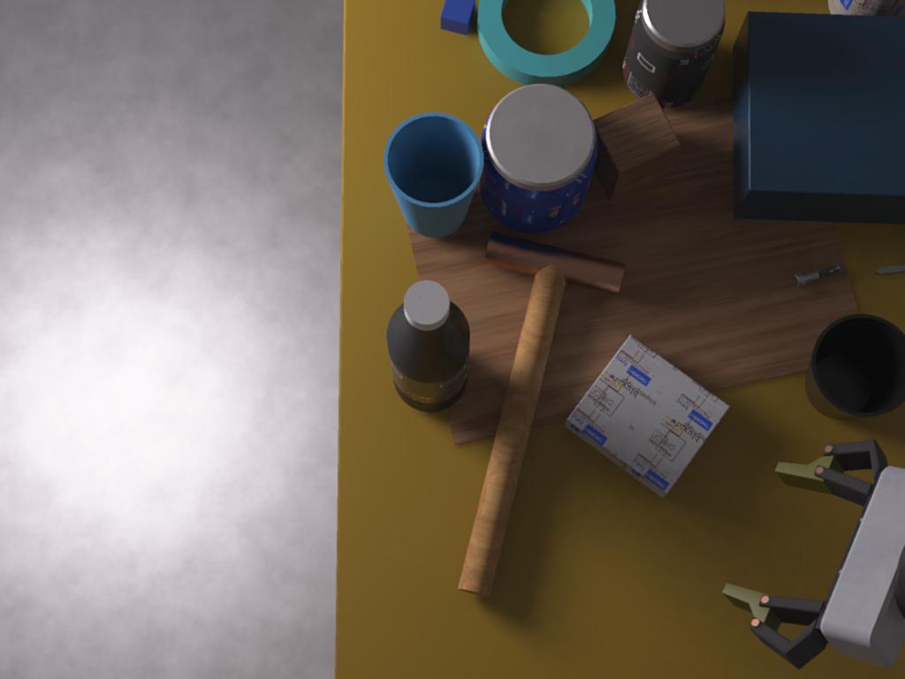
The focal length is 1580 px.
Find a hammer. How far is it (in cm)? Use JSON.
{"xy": [524, 384], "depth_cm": 123.2}
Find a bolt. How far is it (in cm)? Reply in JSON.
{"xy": [815, 275], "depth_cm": 126.9}
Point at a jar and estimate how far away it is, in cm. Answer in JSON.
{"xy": [673, 48], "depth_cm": 119.8}
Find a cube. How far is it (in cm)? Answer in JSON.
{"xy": [458, 16], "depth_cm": 130.8}
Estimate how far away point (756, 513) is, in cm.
123.7
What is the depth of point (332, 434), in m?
2.139
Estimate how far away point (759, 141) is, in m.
1.230
